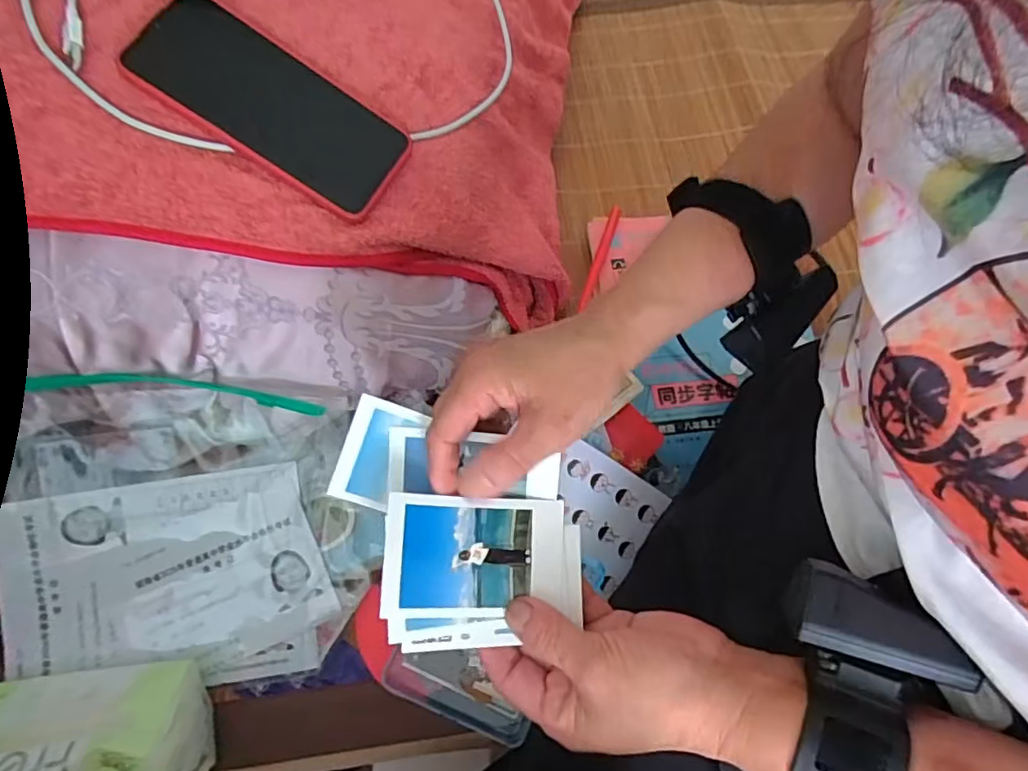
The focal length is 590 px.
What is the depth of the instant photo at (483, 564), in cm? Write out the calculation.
Edge pixels: (383, 563), (563, 563)
Real size ≈ 8.6 cm
Size in the image = 563 − 383 = 180 px
Depth = focal length × real size ÷ size in the image = 590 × 8.6 ÷ 180 = 28.2 cm
